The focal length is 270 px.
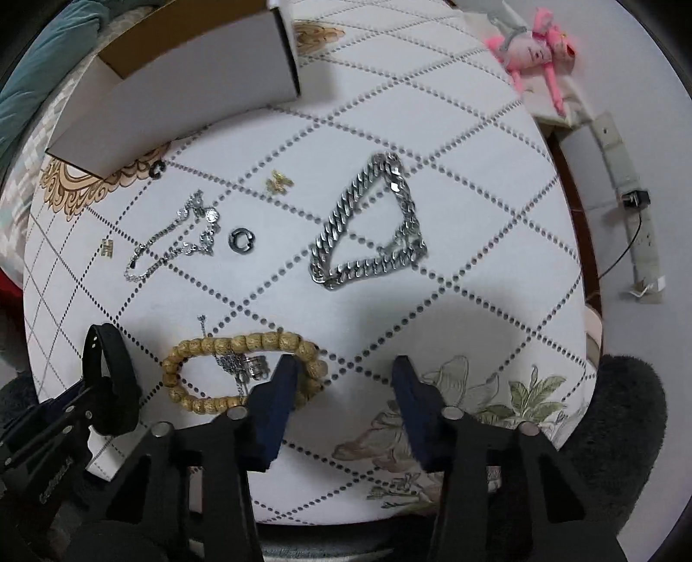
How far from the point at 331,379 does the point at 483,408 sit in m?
0.086

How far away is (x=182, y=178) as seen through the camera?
13.3 centimetres

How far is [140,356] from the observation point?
130 millimetres

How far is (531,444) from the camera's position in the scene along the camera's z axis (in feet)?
0.182

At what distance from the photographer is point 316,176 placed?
13.0cm

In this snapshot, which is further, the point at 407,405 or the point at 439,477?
the point at 439,477

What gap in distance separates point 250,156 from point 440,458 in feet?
0.541

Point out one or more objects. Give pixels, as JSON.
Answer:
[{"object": "power strip", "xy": [623, 181]}, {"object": "thin silver chain", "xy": [177, 242]}, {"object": "pink plush toy", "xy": [536, 47]}, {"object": "wooden bead bracelet", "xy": [241, 346]}, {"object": "thick silver chain", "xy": [367, 229]}, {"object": "dark ring", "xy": [243, 240]}]

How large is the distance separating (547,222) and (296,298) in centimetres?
15.4

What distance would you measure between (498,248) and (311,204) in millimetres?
101

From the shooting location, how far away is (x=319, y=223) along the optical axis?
0.129 meters

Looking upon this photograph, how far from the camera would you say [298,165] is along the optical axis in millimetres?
130

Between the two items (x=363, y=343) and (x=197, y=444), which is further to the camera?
(x=363, y=343)

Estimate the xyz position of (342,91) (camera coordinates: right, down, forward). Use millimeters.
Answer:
(-1, -126, 131)

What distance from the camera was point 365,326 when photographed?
0.127 meters

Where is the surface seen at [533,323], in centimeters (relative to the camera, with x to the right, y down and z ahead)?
(10.7, 1.7, 12.3)

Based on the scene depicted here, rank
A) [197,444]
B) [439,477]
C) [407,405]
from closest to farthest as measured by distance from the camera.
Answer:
1. [197,444]
2. [407,405]
3. [439,477]

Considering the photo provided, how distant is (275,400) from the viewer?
0.085 m
